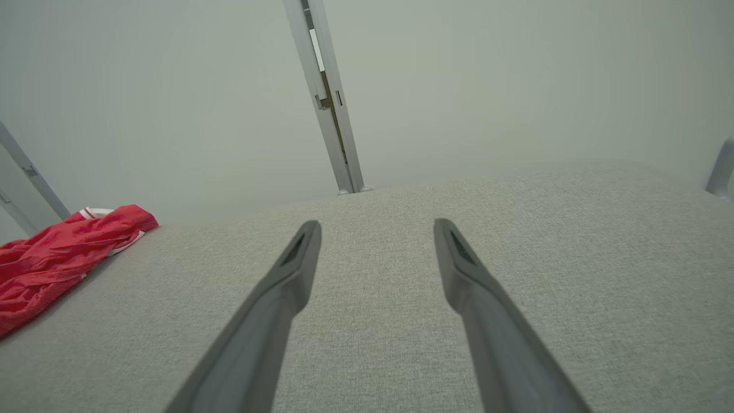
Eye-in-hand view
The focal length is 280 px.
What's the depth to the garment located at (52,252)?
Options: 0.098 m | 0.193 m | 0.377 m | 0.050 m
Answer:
0.377 m
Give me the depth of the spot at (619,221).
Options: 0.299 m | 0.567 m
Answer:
0.299 m
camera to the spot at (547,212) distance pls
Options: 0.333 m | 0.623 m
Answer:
0.333 m
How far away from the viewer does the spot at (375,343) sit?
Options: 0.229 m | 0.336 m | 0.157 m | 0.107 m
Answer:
0.229 m
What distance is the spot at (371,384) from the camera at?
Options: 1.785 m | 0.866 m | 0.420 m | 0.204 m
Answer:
0.204 m
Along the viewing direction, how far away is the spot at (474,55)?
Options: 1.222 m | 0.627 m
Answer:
0.627 m
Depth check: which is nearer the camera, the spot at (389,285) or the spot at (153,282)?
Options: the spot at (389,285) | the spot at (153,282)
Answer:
the spot at (389,285)
